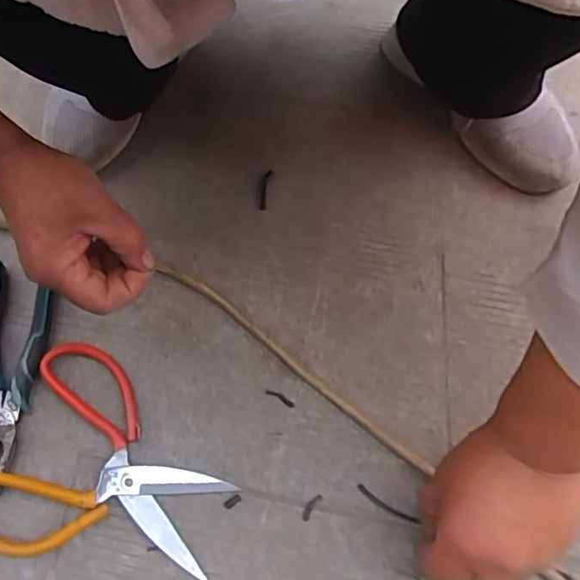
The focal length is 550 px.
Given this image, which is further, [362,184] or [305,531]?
[362,184]

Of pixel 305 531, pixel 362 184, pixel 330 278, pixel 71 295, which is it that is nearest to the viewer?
pixel 71 295

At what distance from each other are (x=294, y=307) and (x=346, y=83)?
29.2 centimetres

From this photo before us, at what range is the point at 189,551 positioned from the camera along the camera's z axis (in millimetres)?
406

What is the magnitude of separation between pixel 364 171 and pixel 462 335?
0.185m

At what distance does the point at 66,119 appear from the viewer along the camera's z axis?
1.659 ft

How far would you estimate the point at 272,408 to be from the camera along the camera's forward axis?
46.9cm

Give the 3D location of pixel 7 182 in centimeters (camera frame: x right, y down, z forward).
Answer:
(-16.8, -6.4, 29.3)

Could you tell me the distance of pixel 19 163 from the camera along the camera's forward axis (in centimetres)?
29.4

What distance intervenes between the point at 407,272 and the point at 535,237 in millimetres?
134

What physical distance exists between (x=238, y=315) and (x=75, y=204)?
213 mm

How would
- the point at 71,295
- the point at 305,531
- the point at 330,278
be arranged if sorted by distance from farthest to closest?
the point at 330,278 > the point at 305,531 > the point at 71,295

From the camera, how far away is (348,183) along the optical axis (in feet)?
1.916

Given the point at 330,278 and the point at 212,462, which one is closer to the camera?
the point at 212,462

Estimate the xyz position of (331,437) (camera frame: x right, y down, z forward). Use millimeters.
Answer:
(26, 117, 471)

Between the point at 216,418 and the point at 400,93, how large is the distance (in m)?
0.426

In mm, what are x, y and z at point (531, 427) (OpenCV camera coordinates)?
(132, 78, 373)

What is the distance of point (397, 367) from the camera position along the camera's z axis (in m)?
0.512

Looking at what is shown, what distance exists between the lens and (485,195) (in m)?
0.611

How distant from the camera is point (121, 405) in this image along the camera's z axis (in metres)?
0.435

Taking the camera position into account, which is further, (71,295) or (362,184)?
(362,184)

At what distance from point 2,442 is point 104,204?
21.9 cm

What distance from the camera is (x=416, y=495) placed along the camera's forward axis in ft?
1.533
